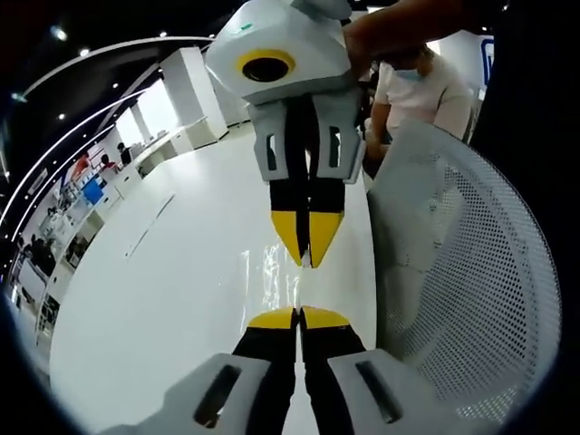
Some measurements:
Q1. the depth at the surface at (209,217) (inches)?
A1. 16.2

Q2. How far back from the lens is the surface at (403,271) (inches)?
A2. 8.0

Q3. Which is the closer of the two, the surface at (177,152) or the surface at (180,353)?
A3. surface at (180,353)

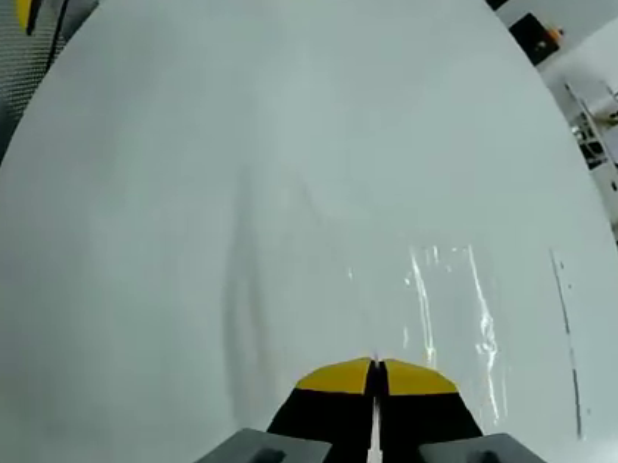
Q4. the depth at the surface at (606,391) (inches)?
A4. 12.9

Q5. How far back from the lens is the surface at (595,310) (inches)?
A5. 15.1

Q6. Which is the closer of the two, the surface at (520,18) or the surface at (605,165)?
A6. surface at (605,165)

